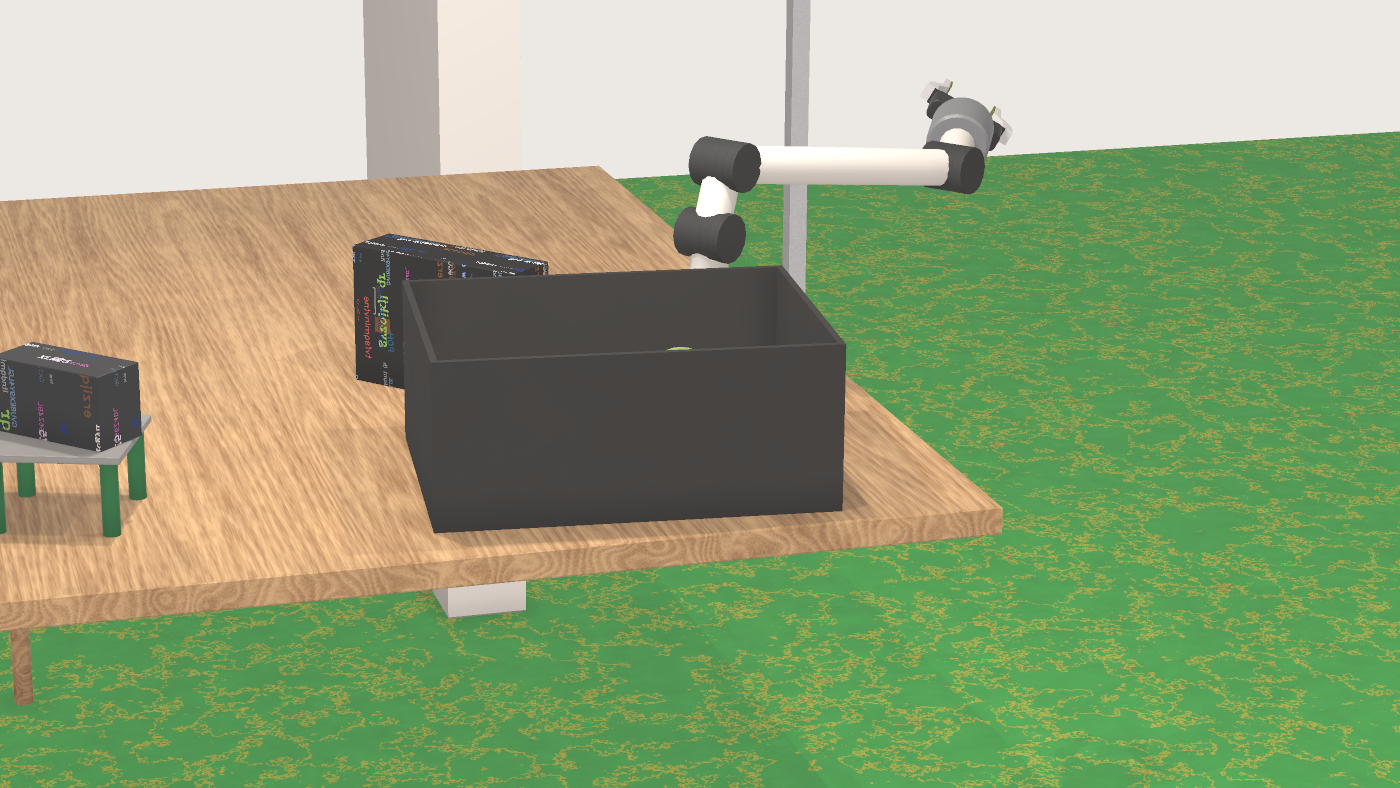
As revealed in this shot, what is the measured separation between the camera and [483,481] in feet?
9.594

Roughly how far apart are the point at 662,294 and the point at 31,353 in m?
0.661

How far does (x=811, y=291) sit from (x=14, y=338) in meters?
3.416

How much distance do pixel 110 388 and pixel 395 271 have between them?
51.3 cm

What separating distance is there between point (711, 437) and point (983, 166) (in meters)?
0.658

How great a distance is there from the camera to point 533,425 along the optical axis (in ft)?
9.570

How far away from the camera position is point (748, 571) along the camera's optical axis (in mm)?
5113

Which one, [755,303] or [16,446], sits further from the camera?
[755,303]

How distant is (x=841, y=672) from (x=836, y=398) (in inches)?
70.22

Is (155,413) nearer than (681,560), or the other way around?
(681,560)

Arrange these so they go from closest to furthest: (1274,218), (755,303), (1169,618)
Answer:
(755,303), (1169,618), (1274,218)

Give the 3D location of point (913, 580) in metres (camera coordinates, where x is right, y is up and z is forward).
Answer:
(0.353, -0.309, 5.078)

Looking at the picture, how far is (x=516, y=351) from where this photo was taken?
3.200m

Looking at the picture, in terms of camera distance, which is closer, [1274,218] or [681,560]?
[681,560]

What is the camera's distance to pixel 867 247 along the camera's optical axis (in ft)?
23.555

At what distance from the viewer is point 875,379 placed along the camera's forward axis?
20.233 ft

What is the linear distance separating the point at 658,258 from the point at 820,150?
637mm

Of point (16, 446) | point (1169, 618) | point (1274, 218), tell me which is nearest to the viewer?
point (16, 446)

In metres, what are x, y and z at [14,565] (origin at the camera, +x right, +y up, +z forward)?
(-0.634, -0.159, 2.838)

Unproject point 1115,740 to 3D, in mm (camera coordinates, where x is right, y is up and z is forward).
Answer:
(603, -503, 4457)

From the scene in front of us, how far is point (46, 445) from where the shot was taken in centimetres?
291.6

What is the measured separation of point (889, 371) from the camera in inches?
244.92

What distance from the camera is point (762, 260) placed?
7058 millimetres
